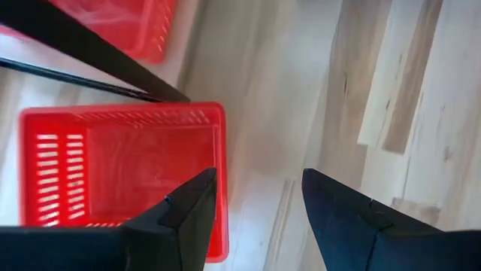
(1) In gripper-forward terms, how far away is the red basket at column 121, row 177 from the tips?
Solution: 10.4cm.
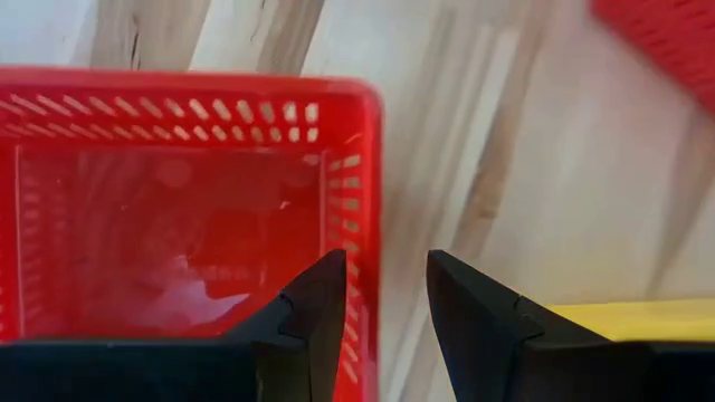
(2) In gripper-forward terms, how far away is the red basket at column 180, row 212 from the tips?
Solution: 4.1cm.
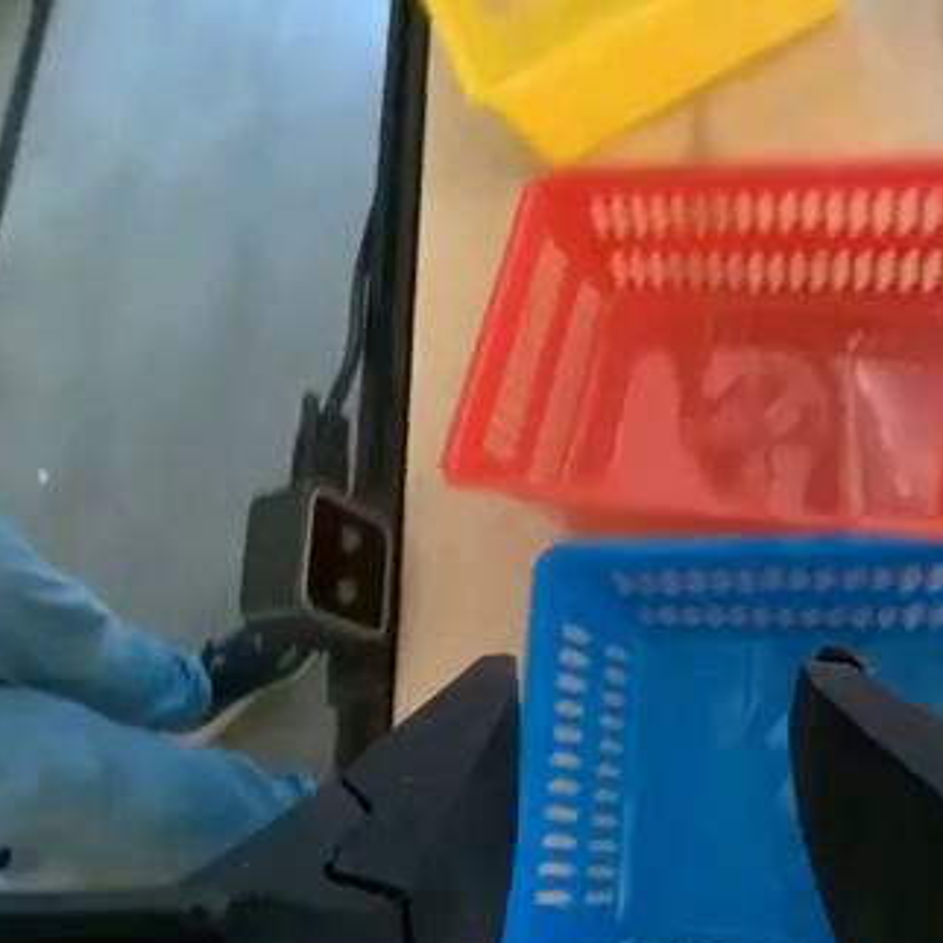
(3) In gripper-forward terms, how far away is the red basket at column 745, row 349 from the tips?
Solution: 23.0cm.
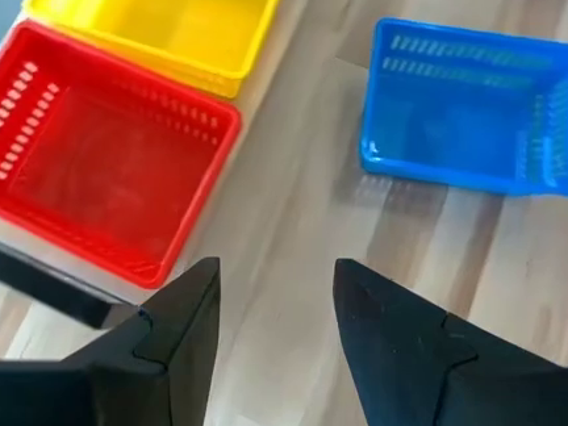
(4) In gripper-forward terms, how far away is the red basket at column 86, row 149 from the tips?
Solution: 21.0cm.
